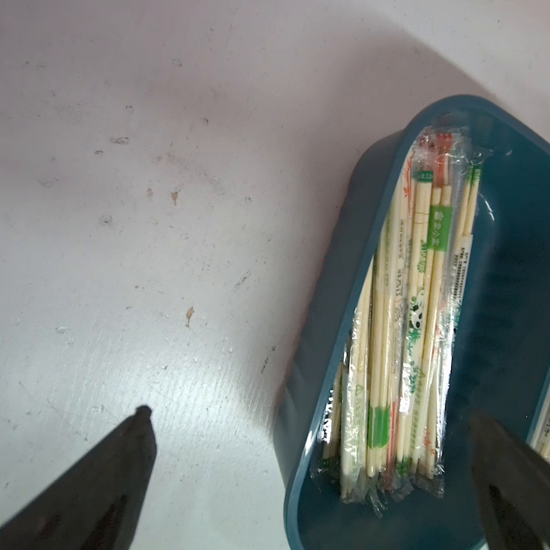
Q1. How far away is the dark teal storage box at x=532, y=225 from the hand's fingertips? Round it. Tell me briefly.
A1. I estimate 23 centimetres.

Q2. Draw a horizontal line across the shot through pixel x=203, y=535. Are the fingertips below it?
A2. No.

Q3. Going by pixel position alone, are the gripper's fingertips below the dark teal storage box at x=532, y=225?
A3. Yes.

